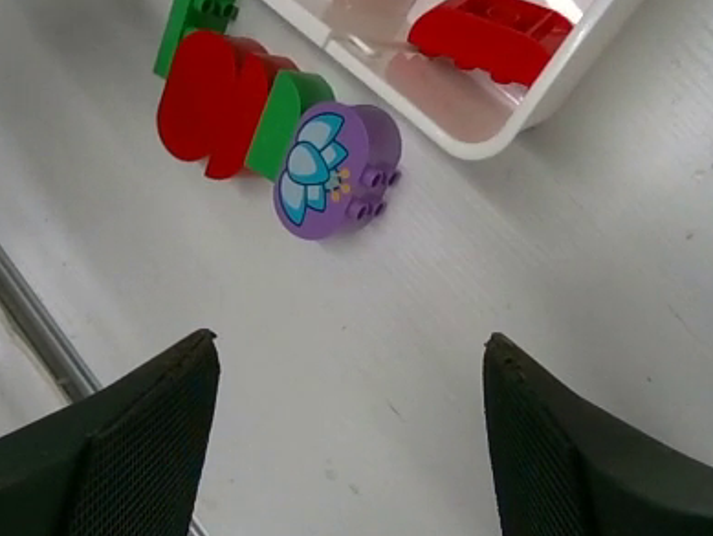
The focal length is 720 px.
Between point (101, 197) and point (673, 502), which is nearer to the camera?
point (673, 502)

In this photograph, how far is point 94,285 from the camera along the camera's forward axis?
443mm

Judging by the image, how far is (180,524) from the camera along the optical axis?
127 mm

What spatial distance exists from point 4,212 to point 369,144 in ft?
0.950

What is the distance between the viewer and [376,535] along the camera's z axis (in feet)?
1.220

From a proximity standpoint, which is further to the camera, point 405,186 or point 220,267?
point 220,267

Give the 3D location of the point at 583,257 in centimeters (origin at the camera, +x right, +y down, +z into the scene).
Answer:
(9.6, -0.4, 30.0)

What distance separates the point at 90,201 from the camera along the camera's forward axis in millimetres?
433

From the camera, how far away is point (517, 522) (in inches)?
4.34

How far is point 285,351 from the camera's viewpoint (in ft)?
1.251

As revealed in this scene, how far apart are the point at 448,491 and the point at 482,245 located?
12.2 centimetres

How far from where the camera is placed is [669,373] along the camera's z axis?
0.290 meters

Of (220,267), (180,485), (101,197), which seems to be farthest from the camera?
(101,197)

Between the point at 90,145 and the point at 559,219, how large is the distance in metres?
0.277

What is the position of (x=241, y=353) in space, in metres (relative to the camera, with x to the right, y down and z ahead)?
(-0.063, 0.047, 0.396)

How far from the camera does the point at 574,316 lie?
305mm

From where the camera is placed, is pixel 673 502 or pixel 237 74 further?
pixel 237 74

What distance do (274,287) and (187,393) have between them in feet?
0.817

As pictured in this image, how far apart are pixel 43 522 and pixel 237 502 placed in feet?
1.177

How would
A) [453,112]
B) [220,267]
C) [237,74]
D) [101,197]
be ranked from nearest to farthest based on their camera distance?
[453,112] → [237,74] → [220,267] → [101,197]

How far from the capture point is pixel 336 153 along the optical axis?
0.312m

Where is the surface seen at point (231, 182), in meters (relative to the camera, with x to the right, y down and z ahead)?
(-0.065, -0.045, 0.381)

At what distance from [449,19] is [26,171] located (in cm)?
30.7
